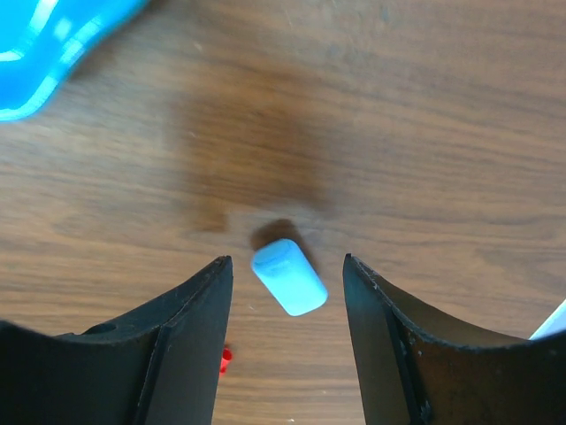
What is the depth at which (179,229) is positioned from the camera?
0.163 m

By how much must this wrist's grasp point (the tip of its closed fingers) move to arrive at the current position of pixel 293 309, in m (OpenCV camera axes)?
(0.003, 0.028, 0.024)

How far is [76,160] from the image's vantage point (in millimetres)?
138

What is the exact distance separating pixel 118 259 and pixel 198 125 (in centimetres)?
7.9

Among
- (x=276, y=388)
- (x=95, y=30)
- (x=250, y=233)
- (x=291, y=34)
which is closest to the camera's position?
(x=95, y=30)

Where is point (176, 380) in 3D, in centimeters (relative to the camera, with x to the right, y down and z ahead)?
(-2.5, 3.6, 7.6)

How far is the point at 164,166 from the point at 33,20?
0.200 ft

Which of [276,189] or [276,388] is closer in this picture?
[276,189]

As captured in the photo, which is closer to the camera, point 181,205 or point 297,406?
point 181,205

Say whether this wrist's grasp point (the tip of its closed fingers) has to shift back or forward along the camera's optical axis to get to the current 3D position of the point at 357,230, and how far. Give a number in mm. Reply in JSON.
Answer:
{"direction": "forward", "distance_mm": 28}

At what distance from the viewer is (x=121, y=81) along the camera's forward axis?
125 mm

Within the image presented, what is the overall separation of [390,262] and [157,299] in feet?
0.441

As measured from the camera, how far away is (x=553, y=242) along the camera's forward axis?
0.201 metres

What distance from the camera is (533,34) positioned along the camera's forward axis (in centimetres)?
13.5

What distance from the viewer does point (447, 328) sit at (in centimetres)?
6.9

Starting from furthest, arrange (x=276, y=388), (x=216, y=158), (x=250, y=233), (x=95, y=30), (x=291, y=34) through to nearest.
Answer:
(x=276, y=388) → (x=250, y=233) → (x=216, y=158) → (x=291, y=34) → (x=95, y=30)

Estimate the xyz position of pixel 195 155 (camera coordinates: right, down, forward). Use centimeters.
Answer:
(-3.9, -2.6, 14.4)

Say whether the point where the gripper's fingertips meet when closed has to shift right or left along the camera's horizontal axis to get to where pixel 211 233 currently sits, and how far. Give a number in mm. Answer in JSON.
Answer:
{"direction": "left", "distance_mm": 36}

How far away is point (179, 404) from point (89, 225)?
108mm

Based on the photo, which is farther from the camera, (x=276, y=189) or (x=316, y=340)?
(x=316, y=340)

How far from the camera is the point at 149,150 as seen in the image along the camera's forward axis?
0.140 m

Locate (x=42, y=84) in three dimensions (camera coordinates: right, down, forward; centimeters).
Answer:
(-7.2, -3.9, 10.0)

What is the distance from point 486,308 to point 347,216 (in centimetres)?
13.1

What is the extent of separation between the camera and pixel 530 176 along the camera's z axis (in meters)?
0.173

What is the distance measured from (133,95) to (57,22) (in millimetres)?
33

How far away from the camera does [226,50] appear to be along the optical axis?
0.407 feet

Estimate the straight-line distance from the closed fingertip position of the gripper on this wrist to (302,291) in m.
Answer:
0.027
